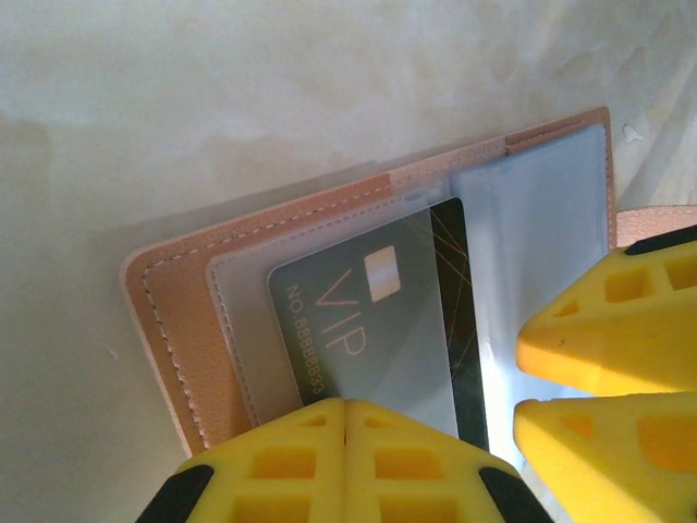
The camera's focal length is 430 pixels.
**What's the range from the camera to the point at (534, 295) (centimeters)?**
Roughly 13.1cm.

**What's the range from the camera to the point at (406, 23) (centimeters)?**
Roughly 9.7cm.

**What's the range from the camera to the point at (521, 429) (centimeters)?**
Roughly 9.3cm.

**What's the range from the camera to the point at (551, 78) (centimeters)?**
Roughly 13.0cm.

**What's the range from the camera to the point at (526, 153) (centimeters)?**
Roughly 12.2cm.

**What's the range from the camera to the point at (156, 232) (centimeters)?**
Roughly 7.5cm.

